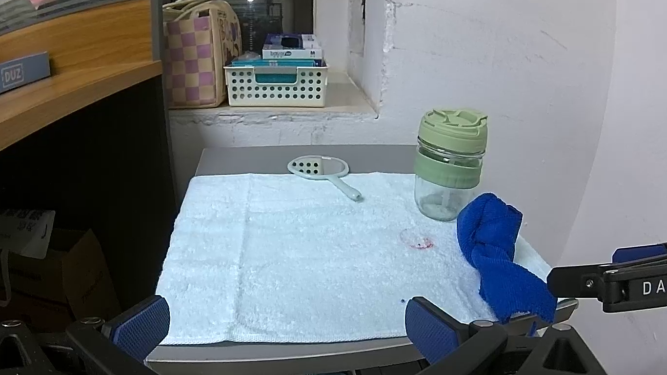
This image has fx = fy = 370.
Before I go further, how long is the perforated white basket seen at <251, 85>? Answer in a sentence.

Tip to tip, the perforated white basket seen at <251, 85> measures about 7.7 inches.

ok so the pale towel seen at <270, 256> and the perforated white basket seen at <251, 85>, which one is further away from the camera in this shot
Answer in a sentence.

Between the perforated white basket seen at <251, 85> and the pale towel seen at <270, 256>, the one that lies farther from the camera is the perforated white basket.

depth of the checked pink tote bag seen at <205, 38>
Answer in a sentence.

The distance between the camera and the checked pink tote bag seen at <205, 38> comes out to 25.5 inches.

